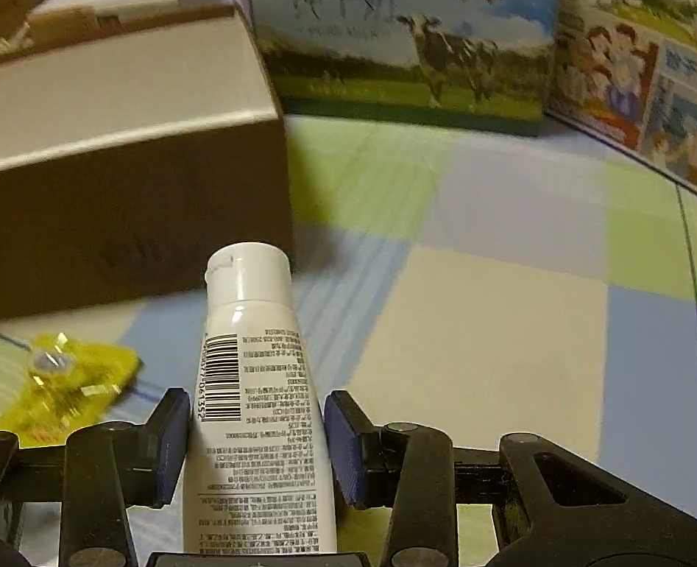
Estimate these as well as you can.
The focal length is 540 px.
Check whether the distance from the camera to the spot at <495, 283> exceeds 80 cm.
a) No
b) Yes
a)
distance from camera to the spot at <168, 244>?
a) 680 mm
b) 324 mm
b)
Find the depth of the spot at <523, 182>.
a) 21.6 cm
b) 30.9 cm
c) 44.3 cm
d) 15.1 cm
c)
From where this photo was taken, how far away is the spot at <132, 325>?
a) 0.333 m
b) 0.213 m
a)
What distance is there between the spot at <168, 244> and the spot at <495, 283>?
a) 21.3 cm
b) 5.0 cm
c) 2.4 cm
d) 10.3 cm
a)
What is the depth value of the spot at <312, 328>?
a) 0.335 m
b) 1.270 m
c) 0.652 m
a)
